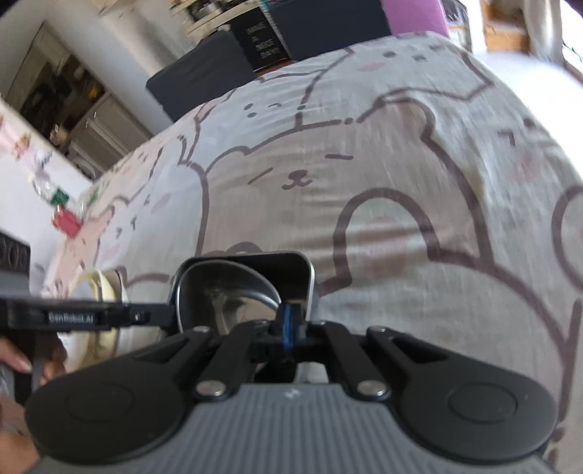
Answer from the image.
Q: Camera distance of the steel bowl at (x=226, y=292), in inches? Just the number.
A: 8.2
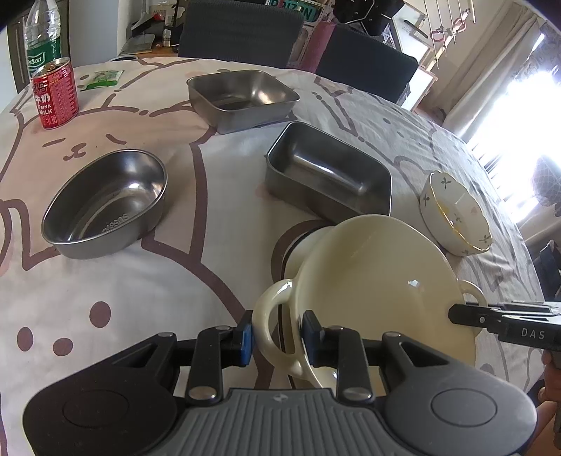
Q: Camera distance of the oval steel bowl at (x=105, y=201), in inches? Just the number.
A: 8.1
